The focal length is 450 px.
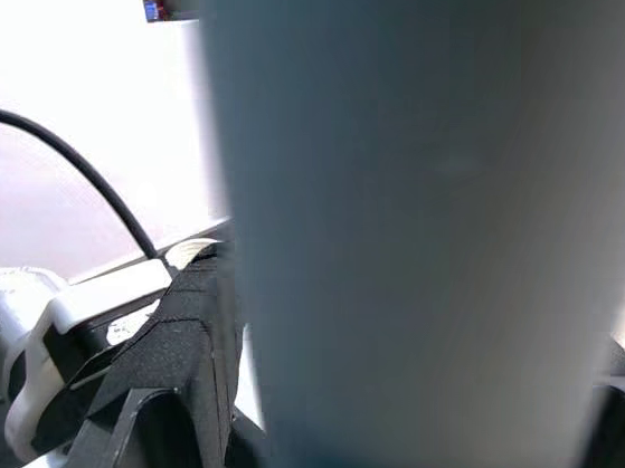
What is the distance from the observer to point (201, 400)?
0.066 meters

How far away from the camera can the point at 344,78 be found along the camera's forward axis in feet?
0.154

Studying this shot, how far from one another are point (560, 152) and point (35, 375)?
190 millimetres

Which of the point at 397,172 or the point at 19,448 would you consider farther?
the point at 19,448

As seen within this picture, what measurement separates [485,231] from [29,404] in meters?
0.191

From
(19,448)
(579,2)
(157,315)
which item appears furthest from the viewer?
(19,448)

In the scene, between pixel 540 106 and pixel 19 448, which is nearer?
pixel 540 106

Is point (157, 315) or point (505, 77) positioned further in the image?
point (157, 315)

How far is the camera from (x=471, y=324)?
5.6 cm

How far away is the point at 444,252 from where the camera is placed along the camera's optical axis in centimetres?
5.2

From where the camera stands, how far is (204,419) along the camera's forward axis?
0.219ft

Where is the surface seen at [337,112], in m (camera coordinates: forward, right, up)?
(0.049, 0.003, 0.013)

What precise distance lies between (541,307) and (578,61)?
1.11 inches

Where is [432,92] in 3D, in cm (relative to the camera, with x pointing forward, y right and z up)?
(4.5, 1.2, 1.4)

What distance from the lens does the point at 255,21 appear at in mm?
51

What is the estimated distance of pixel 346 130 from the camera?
49 mm

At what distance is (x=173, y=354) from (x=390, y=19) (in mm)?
52

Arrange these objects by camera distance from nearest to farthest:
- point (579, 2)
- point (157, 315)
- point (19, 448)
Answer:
point (579, 2)
point (157, 315)
point (19, 448)

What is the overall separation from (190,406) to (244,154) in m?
0.035

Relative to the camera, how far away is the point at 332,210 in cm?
5.4

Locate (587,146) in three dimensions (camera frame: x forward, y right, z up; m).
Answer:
(0.052, 0.031, 0.010)

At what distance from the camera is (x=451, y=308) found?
0.055 metres
